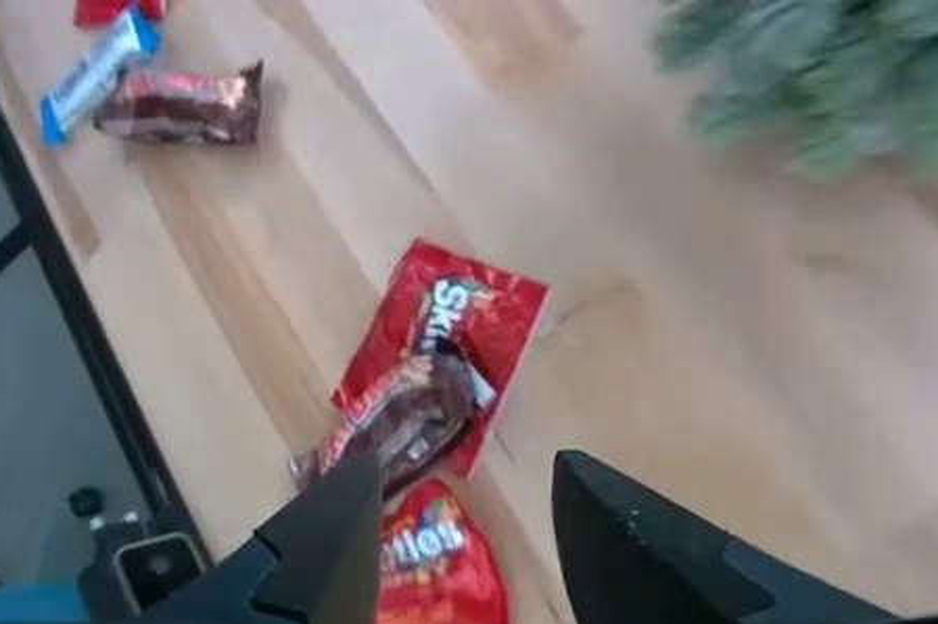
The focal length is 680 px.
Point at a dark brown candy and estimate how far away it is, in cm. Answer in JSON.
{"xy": [170, 107], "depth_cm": 32.6}
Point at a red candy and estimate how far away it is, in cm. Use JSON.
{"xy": [446, 595], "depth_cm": 26.6}
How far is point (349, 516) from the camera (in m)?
0.080
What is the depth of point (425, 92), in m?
0.300
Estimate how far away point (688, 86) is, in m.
0.256
